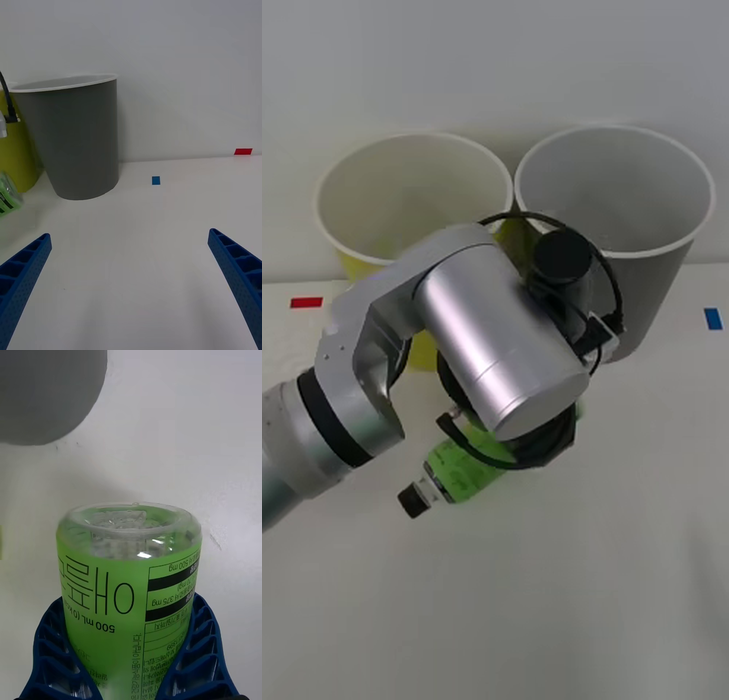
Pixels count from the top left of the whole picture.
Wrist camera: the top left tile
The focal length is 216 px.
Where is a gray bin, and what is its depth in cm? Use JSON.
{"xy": [76, 142], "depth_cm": 40.7}
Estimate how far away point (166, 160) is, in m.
0.604
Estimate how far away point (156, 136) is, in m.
0.573
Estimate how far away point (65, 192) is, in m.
0.479
